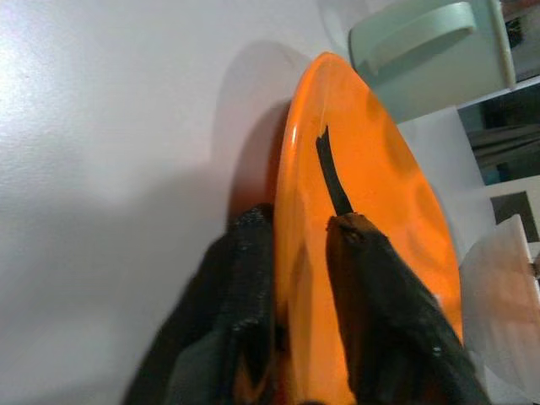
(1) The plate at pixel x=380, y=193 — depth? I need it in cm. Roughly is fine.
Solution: 21 centimetres
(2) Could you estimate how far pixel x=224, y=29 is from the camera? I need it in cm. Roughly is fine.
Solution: 12 centimetres
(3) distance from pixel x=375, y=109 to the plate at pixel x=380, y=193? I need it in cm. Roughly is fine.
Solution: 5 centimetres
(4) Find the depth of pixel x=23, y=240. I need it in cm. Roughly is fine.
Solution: 6 centimetres
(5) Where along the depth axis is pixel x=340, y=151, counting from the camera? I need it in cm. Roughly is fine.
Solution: 17 centimetres
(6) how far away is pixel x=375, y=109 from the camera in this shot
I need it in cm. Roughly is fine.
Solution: 20 centimetres
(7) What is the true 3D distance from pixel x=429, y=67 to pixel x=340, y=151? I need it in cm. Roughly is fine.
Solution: 8 centimetres
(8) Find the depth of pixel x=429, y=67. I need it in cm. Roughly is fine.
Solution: 20 centimetres
